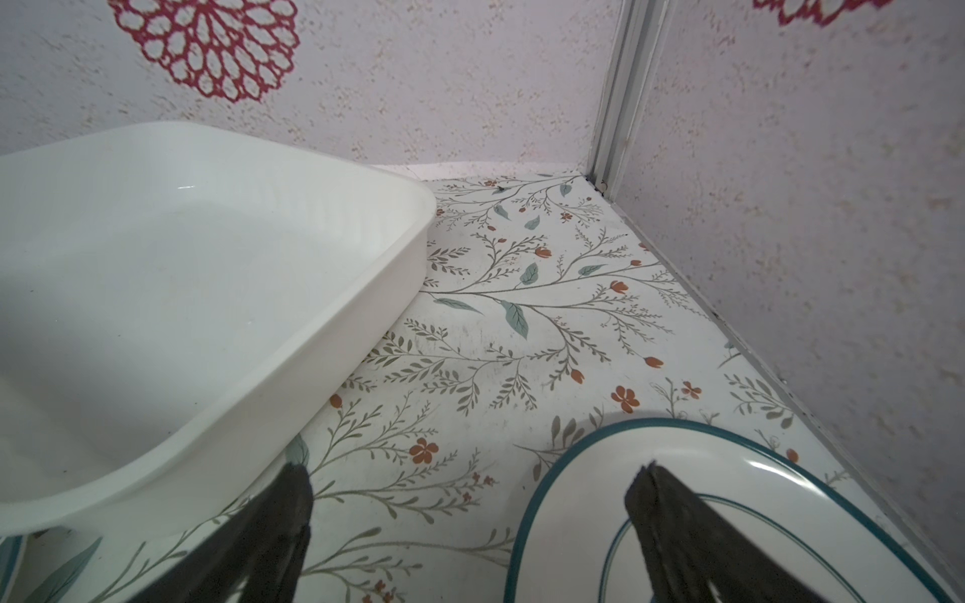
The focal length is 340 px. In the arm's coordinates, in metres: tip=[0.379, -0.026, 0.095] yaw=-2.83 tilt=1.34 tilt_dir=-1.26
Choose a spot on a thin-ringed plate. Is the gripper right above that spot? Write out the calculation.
Thin-ringed plate: pixel (601, 511)
Going straight down, the gripper lands at: (480, 576)
Offset right in the picture ≈ 0.060 m
Offset up in the picture ≈ 0.025 m
Picture right, in the arm's axes = (cos(yaw), sin(yaw)) = (cos(-2.83), sin(-2.83)) = (-0.952, -0.307)
Picture up, in the arm's axes = (-sin(yaw), cos(yaw)) = (0.307, -0.952)
Move = offset right * picture right + offset up * picture up = 0.060 * (-0.952, -0.307) + 0.025 * (0.307, -0.952) = (-0.049, -0.042) m
Goal = tip + move = (0.379, -0.026) + (-0.049, -0.042) = (0.330, -0.068) m
Distance to move = sqrt((-0.049)^2 + (-0.042)^2) = 0.065 m
Lined up (within 0.02 m)? 0.065 >= 0.02, so no
